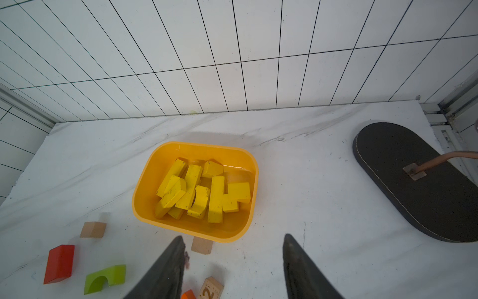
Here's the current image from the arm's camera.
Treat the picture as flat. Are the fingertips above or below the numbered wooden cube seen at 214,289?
above

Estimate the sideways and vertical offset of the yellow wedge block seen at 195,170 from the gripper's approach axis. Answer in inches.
left: 3.4 and down: 4.8

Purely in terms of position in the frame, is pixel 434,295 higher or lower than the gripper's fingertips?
lower

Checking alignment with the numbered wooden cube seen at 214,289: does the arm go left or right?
left

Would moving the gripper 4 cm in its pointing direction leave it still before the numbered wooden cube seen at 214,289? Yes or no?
yes

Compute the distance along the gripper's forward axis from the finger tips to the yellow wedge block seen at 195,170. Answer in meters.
0.255

